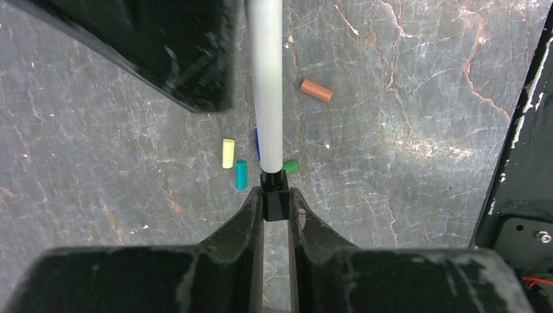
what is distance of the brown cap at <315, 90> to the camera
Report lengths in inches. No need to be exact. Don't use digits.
Eleven inches
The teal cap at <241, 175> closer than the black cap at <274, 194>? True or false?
False
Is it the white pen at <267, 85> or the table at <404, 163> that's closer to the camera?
The white pen
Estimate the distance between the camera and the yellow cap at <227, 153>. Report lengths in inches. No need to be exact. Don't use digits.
Twelve inches
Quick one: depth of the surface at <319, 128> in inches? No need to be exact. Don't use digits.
Eleven inches
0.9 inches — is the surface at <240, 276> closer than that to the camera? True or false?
False
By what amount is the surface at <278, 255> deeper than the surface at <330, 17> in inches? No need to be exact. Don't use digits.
Three inches
